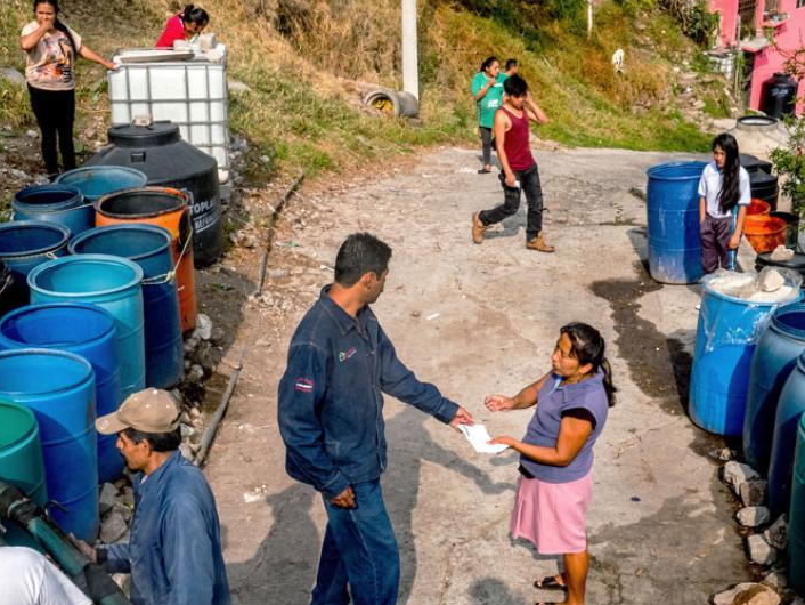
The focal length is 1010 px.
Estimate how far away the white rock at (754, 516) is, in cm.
578.9
